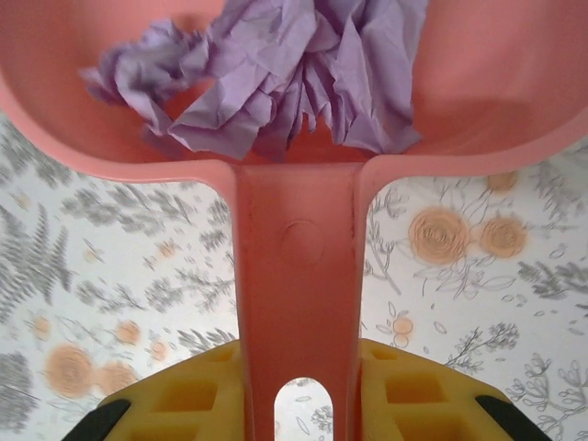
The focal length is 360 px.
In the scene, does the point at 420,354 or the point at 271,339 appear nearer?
the point at 271,339

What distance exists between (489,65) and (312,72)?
47 millimetres

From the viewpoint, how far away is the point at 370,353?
0.082m

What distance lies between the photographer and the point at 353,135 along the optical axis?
97mm

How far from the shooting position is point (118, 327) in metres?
0.269

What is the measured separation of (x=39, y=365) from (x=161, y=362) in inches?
4.01

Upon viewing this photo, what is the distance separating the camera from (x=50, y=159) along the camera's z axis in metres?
0.280

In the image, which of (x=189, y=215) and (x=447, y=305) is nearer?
(x=447, y=305)

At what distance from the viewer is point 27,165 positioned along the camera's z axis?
0.283 metres

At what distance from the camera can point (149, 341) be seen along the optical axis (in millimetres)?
265

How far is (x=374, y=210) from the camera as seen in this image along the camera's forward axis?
0.806ft

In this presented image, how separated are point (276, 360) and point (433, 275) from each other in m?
0.192

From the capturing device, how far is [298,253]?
6.9 centimetres

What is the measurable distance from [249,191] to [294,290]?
21 mm

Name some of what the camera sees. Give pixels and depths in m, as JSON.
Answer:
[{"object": "pink dustpan", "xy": [296, 257], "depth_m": 0.070}]

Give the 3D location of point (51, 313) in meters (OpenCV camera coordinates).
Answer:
(-0.191, 0.073, 0.277)

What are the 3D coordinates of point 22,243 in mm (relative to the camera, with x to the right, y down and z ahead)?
(-218, 19, 282)

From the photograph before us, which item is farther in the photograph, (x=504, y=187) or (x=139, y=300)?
(x=139, y=300)
